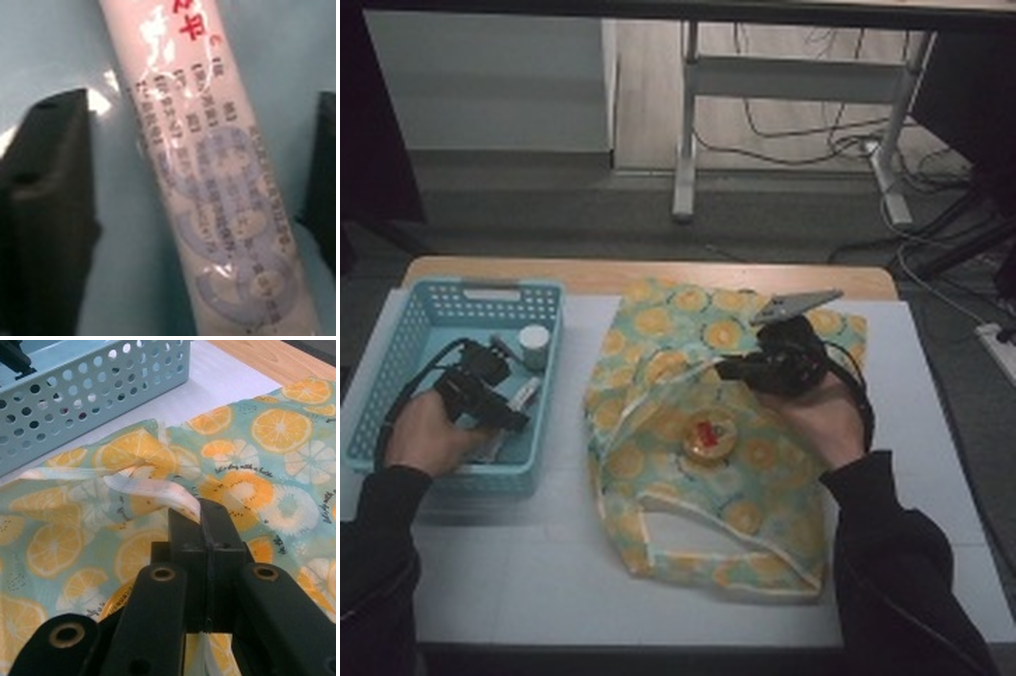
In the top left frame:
the white tube @ (205, 159) depth value ... 90 millimetres
the point at (280, 33) depth value ... 113 millimetres
the point at (76, 291) depth value ... 83 millimetres
the point at (294, 302) depth value ... 90 millimetres
the point at (154, 197) depth value ... 109 millimetres
the point at (3, 138) depth value ... 108 millimetres
3D dist the point at (76, 291) to the white tube @ (205, 159) ... 28 millimetres
